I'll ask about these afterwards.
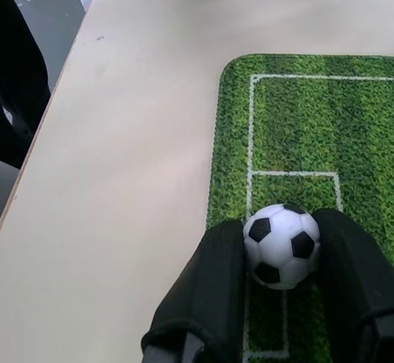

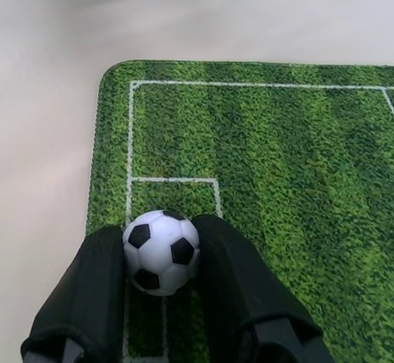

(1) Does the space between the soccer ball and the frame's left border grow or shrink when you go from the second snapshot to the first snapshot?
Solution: Grow
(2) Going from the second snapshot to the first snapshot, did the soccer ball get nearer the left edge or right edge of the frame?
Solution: Right edge
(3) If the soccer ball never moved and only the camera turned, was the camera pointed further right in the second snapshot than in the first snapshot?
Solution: Yes
